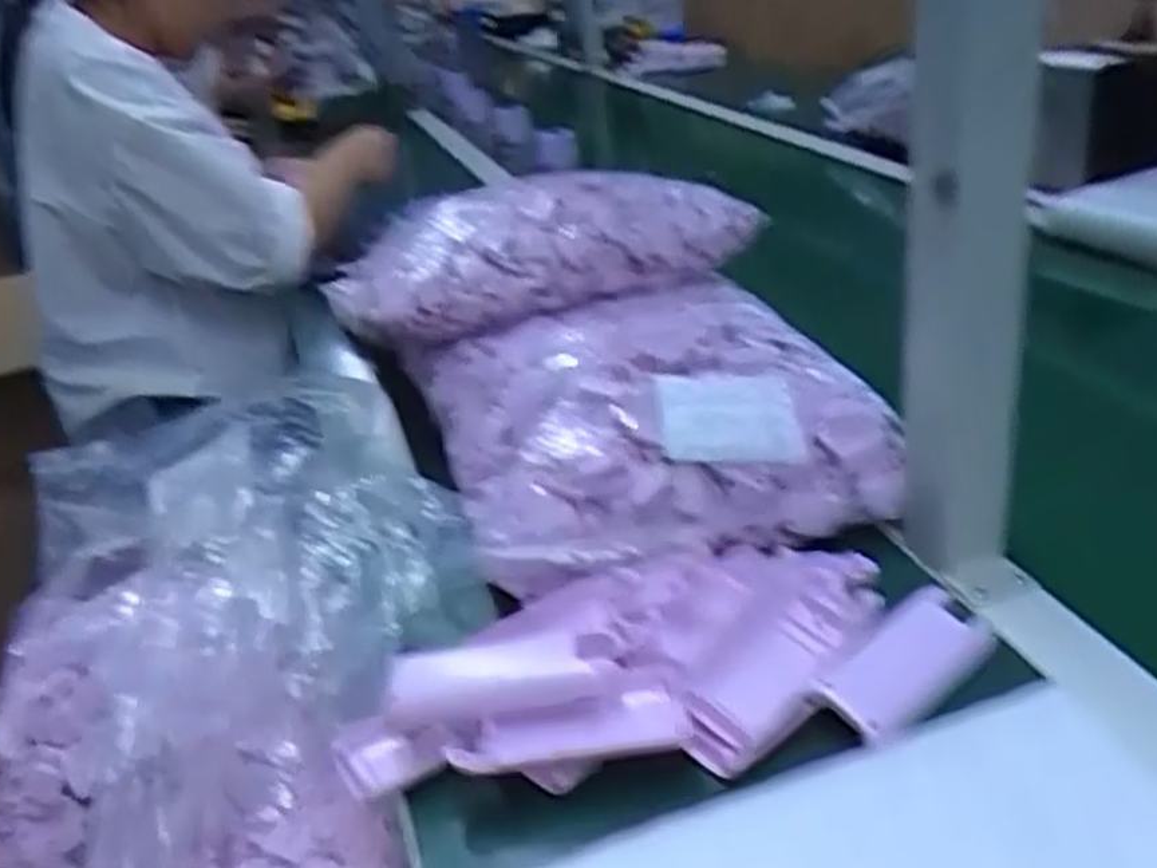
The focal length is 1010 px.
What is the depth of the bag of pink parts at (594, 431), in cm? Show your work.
Edge pixels: (455, 479), (877, 392)
Actual span ≈ 28.1 cm
Apparent span = √((877 − 455)² + (479 − 392)²) = 431 px
Distance from the camera = focal length × actual span / apparent span = 1010 × 28.1 / 431 = 65.8 cm
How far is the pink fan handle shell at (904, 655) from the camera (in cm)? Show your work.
Edge pixels: (846, 721), (967, 609)
Actual span ≈ 7.9 cm
Apparent span = √((967 − 846)² + (721 − 609)²) = 165 px
Distance from the camera = focal length × actual span / apparent span = 1010 × 7.9 / 165 = 48.4 cm
